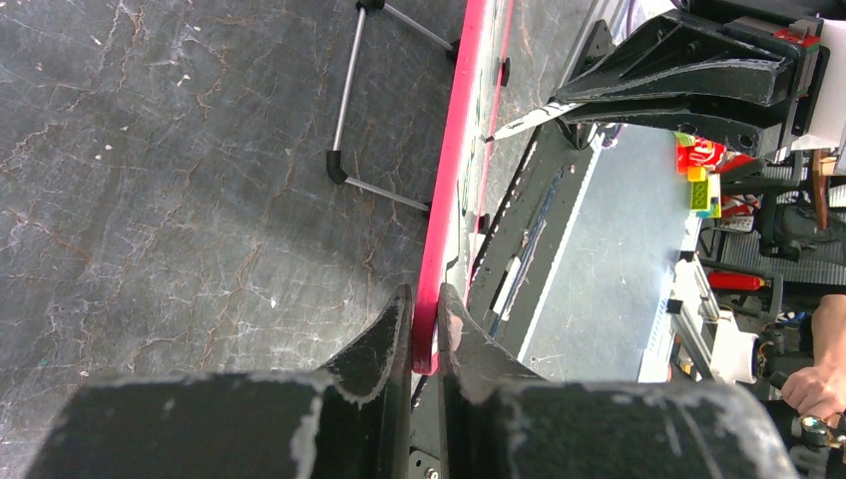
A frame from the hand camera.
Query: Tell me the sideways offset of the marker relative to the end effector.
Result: right by 8.9 cm
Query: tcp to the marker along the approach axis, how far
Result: 17.2 cm
